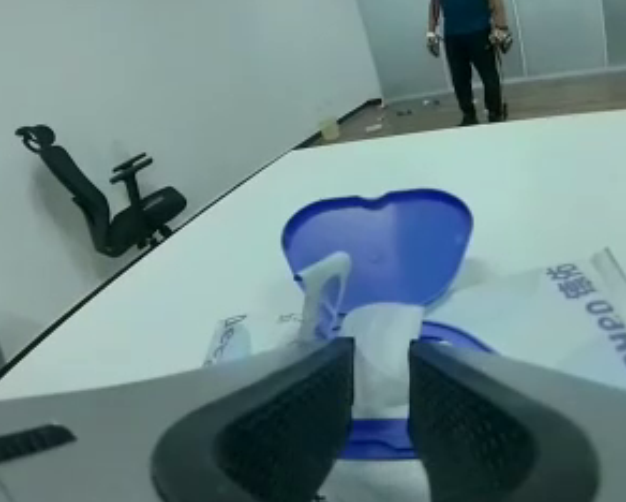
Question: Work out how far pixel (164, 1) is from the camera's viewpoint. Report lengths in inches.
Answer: 85.1 in

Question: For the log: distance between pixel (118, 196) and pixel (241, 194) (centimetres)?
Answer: 225.0 cm

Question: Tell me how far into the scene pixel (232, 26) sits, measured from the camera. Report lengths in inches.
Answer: 106.1 in

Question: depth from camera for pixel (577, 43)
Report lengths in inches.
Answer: 101.6 in

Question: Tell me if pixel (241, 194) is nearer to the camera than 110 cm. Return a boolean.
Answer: True

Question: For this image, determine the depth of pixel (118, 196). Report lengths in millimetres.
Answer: 2250 mm

